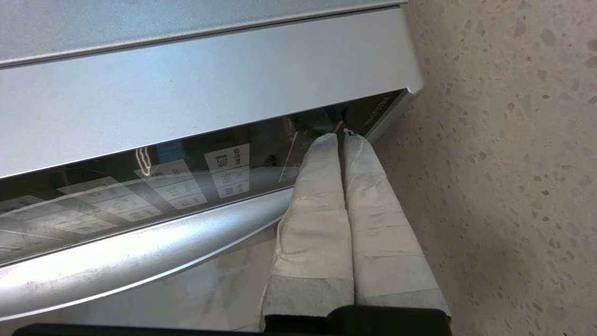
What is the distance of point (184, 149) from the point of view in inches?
4.01

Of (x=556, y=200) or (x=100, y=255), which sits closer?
(x=556, y=200)

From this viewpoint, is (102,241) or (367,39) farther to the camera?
(102,241)

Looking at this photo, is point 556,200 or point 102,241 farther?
point 102,241

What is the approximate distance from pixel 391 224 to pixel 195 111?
6.1 cm

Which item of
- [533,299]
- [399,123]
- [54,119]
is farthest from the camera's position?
[399,123]

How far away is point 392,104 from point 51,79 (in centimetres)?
10.3

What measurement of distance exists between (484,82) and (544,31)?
29mm

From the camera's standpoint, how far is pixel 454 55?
0.464 ft

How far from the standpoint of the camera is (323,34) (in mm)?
109

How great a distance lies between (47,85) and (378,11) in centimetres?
10.2

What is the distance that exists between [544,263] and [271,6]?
0.13 meters

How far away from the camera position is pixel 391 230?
0.08m

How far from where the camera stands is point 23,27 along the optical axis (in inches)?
3.59

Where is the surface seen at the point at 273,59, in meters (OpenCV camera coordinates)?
(-0.008, -0.033, 0.104)

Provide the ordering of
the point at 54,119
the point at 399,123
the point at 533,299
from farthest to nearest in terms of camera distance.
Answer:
the point at 399,123 → the point at 533,299 → the point at 54,119

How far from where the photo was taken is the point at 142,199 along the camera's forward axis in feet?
0.45

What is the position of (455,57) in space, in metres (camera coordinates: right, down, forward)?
(0.067, -0.047, 0.142)

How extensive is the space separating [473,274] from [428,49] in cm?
11.2

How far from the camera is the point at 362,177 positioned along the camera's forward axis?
0.10 meters

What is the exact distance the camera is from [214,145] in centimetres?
10.6

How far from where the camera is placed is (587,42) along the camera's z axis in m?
0.09

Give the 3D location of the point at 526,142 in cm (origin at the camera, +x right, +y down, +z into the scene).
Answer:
(8.2, -0.9, 11.9)
